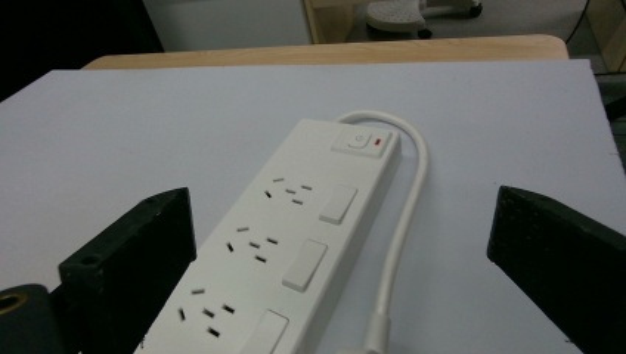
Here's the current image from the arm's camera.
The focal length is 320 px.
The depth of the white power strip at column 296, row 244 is 0.184 m.
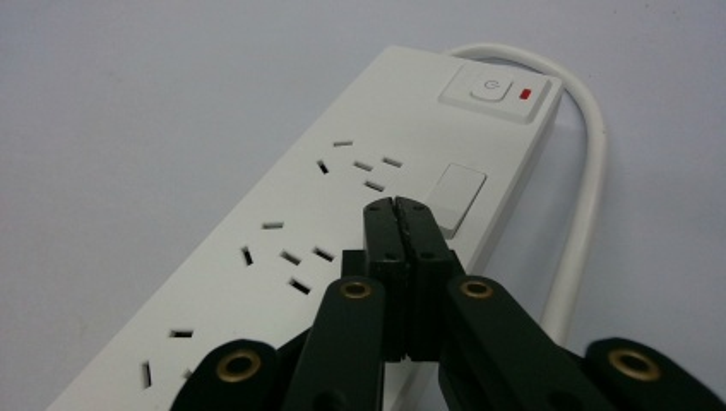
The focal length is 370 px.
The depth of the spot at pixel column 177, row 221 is 0.172 m.
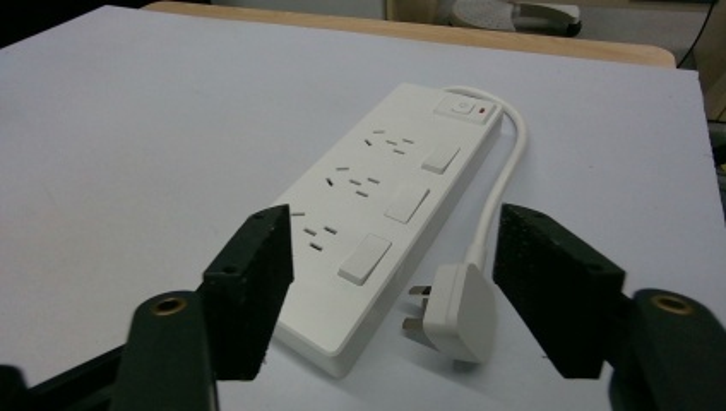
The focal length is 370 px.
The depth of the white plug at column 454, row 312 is 0.148 m.
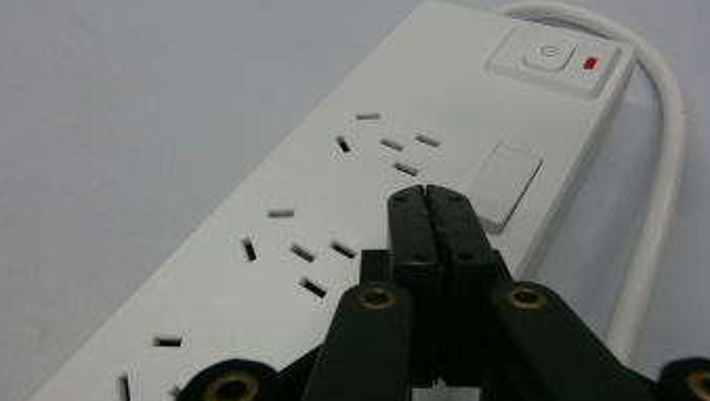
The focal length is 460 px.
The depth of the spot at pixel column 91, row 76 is 0.241 m.
